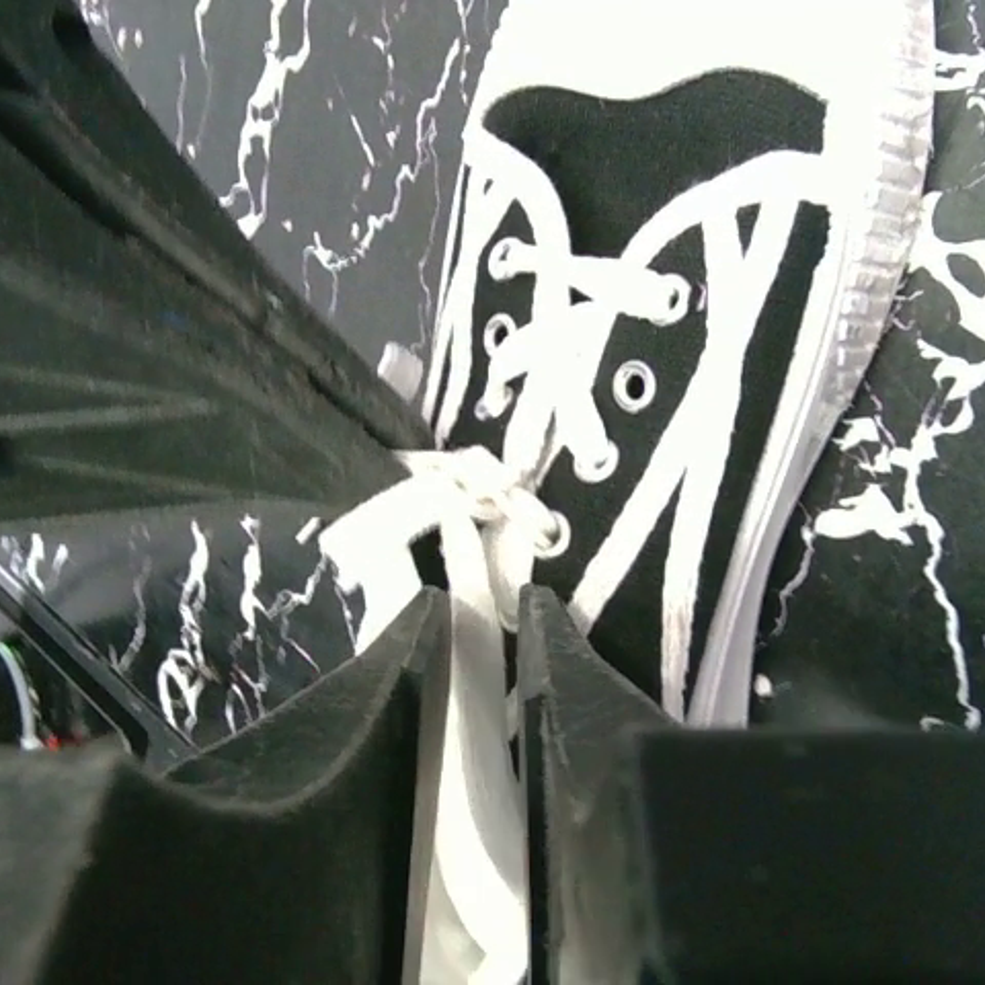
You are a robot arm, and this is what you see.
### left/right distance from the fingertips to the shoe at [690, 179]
1.4 inches right

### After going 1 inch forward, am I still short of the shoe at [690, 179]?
yes

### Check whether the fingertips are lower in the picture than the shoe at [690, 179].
yes

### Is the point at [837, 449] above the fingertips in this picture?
yes

